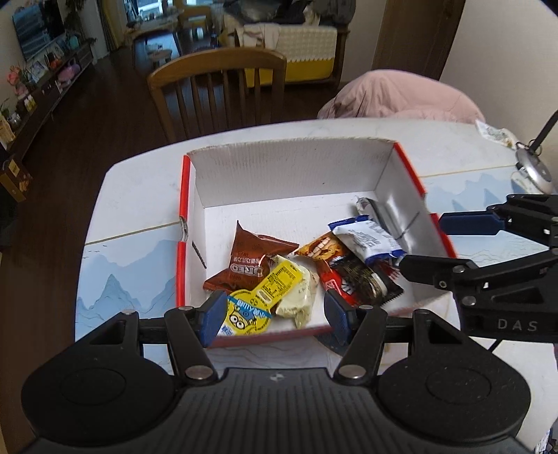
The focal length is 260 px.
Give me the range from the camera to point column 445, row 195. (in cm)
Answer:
41.5 cm
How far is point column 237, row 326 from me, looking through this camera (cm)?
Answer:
27.0 cm
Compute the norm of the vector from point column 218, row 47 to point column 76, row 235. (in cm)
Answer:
208.2 cm
